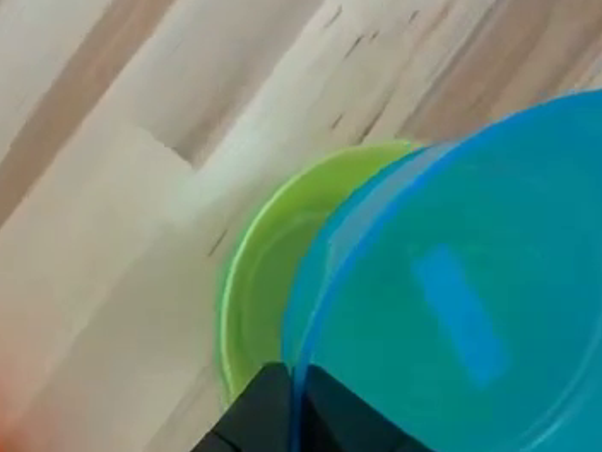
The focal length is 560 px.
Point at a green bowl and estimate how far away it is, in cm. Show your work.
Location: (289, 220)
Endpoints: (221, 359), (357, 145)
Span in pixels = √((357 - 221)² + (359 - 145)²) = 254 px
Physical span ≈ 10.0 cm
Distance = focal length × physical span / span in pixels = 560 × 10.0 / 254 = 22.0 cm
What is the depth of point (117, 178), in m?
0.20
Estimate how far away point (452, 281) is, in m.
0.14
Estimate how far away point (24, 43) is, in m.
0.19
